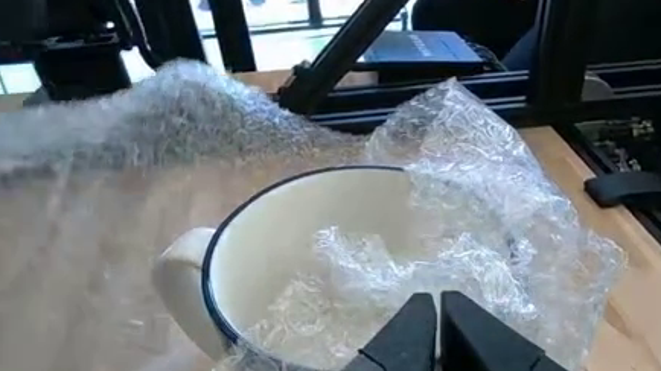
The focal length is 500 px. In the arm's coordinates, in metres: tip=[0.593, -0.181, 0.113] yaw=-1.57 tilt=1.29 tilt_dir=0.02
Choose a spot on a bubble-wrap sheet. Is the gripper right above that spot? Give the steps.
Bubble-wrap sheet: at (34, 233)
Where the gripper would land: below the image
Gap right in the image ≈ -0.245 m
Gap up in the image ≈ 0.172 m
Image right, in the arm's axes = (cos(yaw), sin(yaw)) = (cos(-1.57), sin(-1.57)) = (0.001, -1.000)
Image up, in the arm's axes = (-sin(yaw), cos(yaw)) = (1.000, 0.001)
Move = gap right × image right + gap up × image up = -0.245 × (0.001, -1.000) + 0.172 × (1.000, 0.001) = (0.172, 0.245) m
New position = tip + move = (0.593, -0.181) + (0.172, 0.245) = (0.765, 0.064) m
Length of the move = √(0.172² + 0.245²) = 0.299 m
Lined up (within 0.02 m)? 0.299 ≥ 0.02, so no
